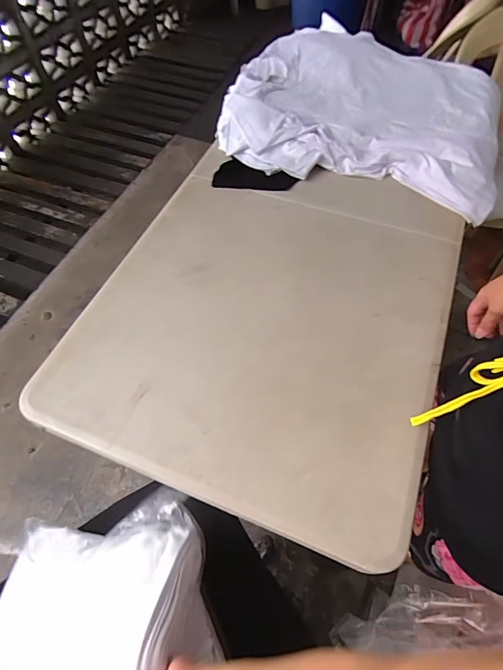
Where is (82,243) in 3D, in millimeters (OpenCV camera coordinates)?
(-846, -457, 1847)

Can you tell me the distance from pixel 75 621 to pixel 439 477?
56.1cm

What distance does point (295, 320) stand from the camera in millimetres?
643

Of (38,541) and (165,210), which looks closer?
(38,541)

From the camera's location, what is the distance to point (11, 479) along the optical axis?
4.137 feet

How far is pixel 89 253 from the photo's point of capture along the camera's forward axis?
1.81 meters

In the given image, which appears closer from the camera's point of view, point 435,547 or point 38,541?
point 435,547

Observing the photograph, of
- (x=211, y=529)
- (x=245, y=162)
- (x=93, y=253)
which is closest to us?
(x=211, y=529)

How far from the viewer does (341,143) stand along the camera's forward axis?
84.4 centimetres

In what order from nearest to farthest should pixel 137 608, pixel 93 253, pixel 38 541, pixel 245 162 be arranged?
pixel 137 608, pixel 38 541, pixel 245 162, pixel 93 253

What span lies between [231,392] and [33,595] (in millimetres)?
442

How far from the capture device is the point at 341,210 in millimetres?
803

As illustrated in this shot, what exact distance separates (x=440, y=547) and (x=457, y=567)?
3.0 cm

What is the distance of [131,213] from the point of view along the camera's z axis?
82.39 inches

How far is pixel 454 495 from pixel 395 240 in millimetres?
493

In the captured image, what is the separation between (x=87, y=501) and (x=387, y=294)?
116.7 cm

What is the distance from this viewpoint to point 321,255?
73.1 cm

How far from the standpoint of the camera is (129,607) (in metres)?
0.47

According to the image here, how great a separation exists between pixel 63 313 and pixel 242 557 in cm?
136.9

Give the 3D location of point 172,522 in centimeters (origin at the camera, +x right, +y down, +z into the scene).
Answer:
(-12.8, 30.3, 57.5)

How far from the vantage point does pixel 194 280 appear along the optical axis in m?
0.69

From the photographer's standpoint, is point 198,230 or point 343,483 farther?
point 198,230

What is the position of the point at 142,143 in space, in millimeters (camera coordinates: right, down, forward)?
(-735, -1286, 2512)
